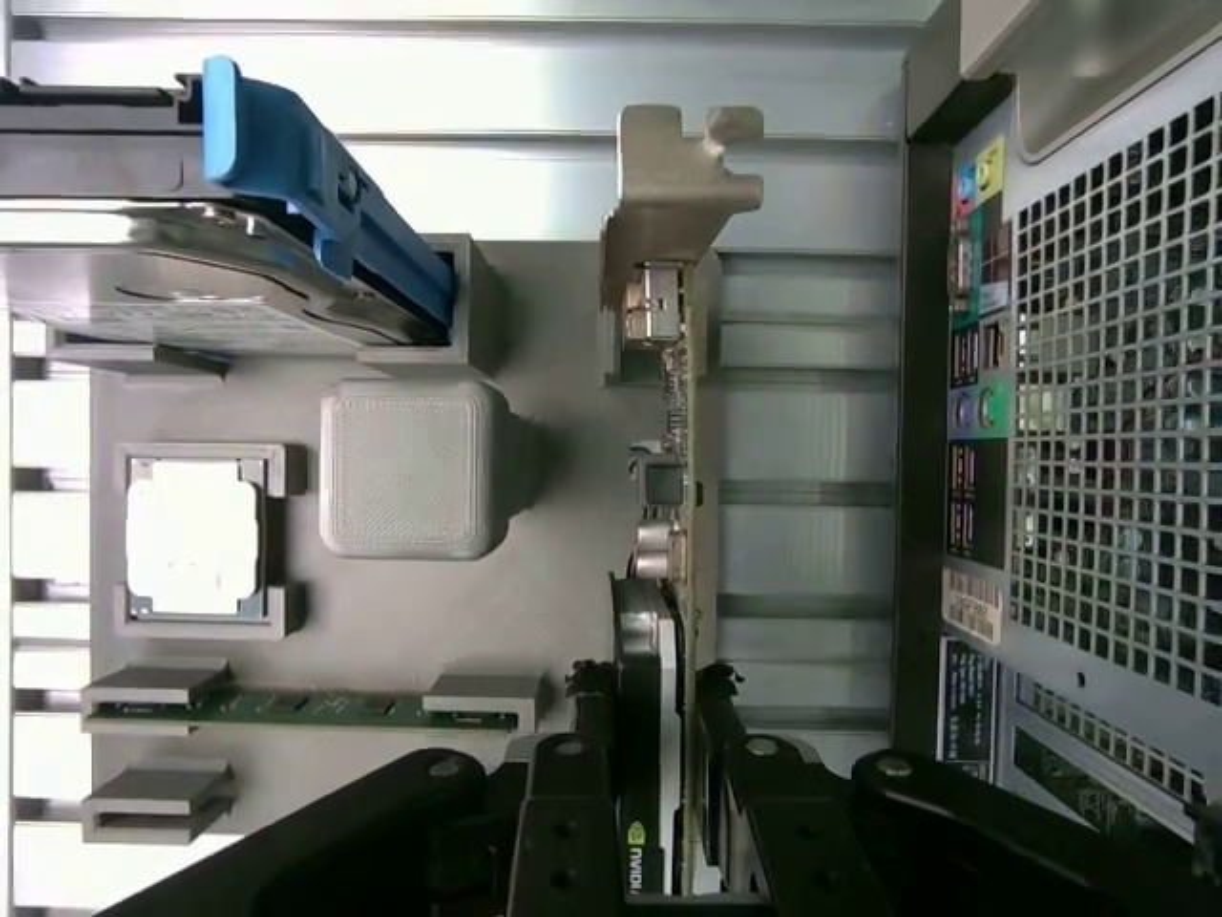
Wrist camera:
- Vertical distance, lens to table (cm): 26.2
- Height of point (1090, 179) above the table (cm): 8.9
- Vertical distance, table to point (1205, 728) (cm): 12.6
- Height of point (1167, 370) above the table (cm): 11.5
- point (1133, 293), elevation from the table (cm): 10.2
